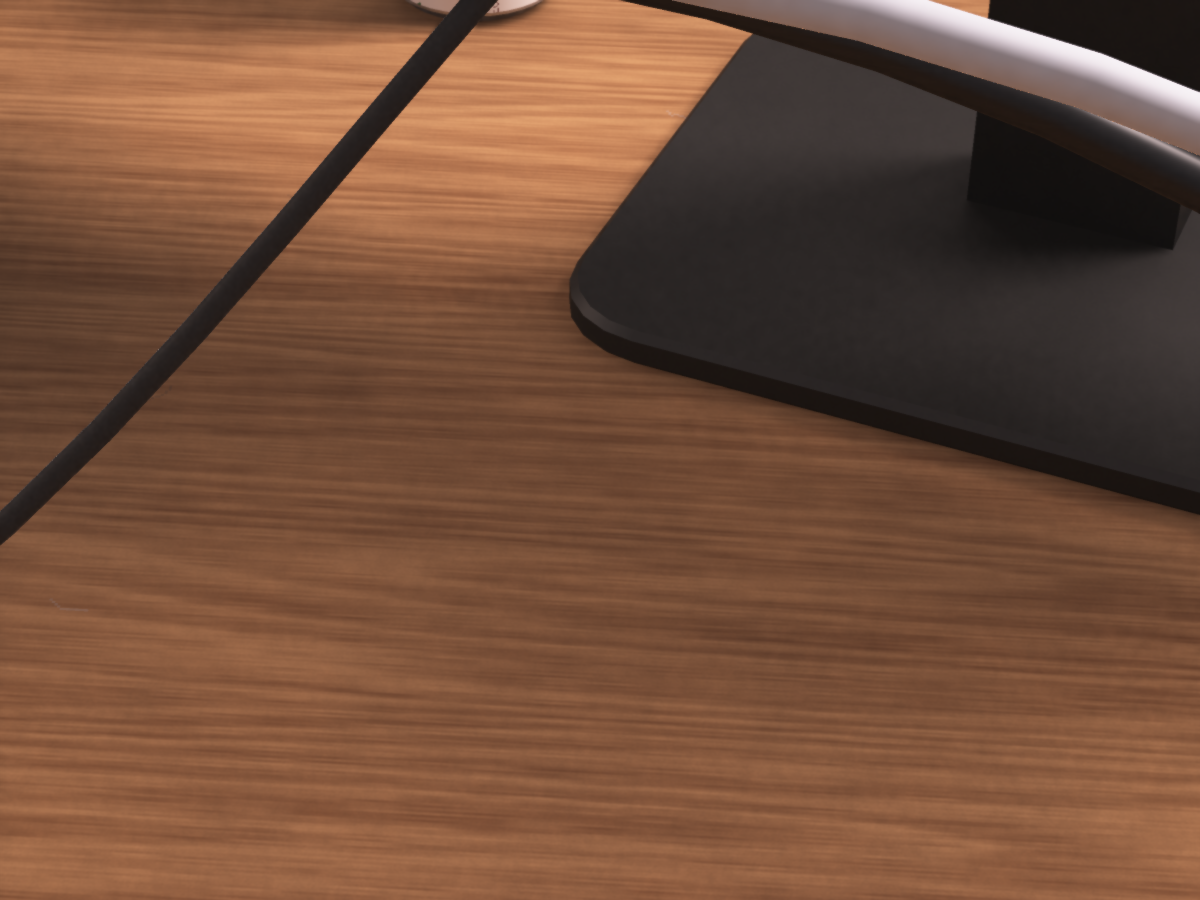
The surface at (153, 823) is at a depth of 60 centimeters.
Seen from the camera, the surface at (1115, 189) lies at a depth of 75 centimeters.
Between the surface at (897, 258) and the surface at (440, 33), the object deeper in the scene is the surface at (897, 258).
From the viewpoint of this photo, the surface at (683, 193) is 77 centimeters away.
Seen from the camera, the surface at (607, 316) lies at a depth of 72 centimeters.
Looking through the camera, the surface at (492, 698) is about 63 centimeters away.
